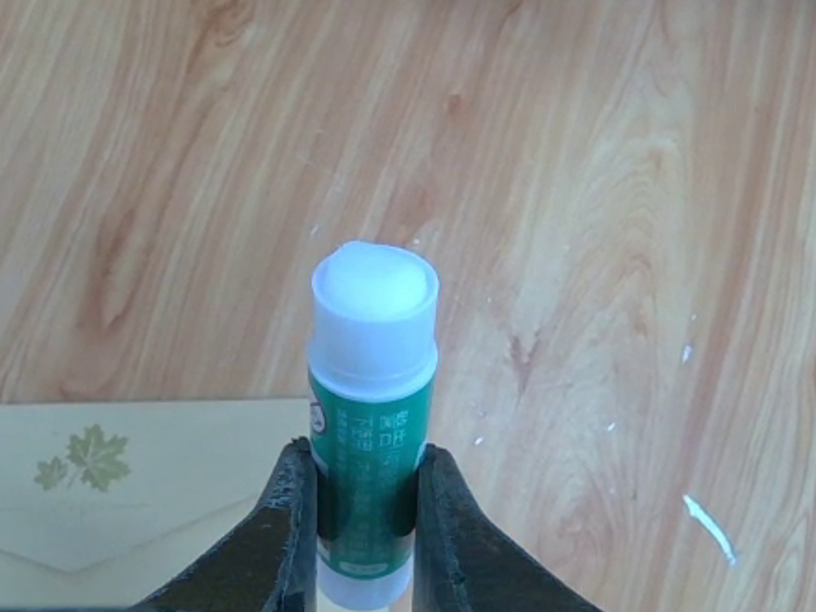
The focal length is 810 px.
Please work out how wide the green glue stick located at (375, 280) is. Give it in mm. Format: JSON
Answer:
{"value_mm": 18}
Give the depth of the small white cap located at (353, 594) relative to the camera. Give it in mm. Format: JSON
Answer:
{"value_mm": 149}
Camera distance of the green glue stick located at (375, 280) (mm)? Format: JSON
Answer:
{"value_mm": 109}
